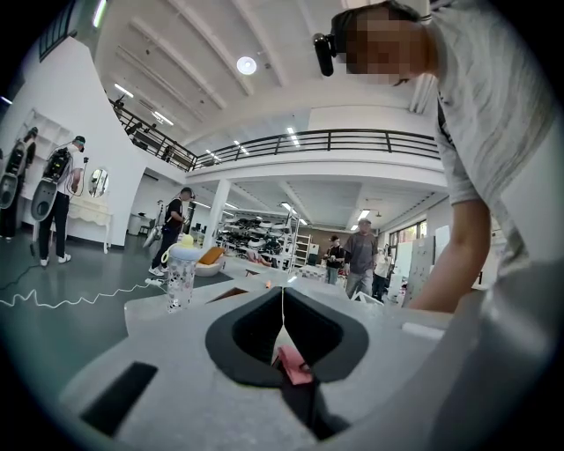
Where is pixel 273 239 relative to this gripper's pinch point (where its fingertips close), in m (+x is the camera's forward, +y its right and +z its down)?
(2.569, -0.184, 0.266)

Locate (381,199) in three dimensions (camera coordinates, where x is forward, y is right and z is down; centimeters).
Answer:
(326.8, 282.7, -68.8)

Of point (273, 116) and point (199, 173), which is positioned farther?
point (199, 173)

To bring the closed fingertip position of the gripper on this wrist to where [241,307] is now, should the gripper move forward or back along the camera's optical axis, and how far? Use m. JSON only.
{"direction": "back", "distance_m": 0.038}

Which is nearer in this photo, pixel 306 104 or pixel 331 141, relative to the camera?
pixel 331 141

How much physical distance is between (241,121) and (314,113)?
90.47 inches

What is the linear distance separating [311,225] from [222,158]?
4323 mm

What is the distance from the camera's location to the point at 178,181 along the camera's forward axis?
155.25 inches

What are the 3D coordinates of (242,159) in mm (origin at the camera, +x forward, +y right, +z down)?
(3374, -1085, -1754)

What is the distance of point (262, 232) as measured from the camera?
2.76 meters

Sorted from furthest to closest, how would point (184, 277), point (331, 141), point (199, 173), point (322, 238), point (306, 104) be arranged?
point (322, 238)
point (199, 173)
point (306, 104)
point (331, 141)
point (184, 277)

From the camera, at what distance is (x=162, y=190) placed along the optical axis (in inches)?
148.38

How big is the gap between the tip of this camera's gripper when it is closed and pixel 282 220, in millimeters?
2631

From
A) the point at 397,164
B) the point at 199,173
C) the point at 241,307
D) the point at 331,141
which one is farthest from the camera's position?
the point at 199,173

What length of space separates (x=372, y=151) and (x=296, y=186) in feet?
7.00

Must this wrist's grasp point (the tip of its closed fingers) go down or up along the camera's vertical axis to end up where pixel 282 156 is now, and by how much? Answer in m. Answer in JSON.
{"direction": "up", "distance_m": 1.550}

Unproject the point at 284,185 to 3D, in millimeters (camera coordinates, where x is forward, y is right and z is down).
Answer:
(3519, 52, -1035)

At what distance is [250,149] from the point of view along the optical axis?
3.45 metres

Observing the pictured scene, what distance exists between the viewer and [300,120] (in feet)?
10.88

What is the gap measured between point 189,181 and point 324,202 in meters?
4.86

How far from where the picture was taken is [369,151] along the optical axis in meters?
2.27

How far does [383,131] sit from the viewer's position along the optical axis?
2203 mm

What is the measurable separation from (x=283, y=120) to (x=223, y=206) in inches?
121.39

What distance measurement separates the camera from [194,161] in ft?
14.52

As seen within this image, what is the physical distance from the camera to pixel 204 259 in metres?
2.65

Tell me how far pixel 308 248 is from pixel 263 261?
298.1 cm

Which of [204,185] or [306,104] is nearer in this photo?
[306,104]
